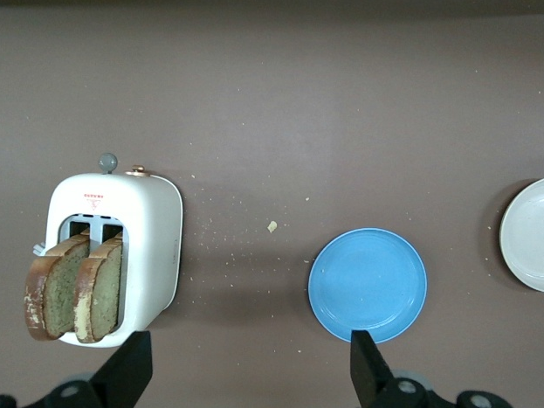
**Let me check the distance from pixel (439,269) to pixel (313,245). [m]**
Around 0.225 m

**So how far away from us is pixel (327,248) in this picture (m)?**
Around 0.564 m

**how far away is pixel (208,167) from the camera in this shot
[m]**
Around 0.573 m

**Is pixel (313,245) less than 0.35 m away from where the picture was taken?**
No

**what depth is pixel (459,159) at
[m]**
Around 0.572 m

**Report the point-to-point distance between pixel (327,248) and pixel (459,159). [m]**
Around 0.273 m

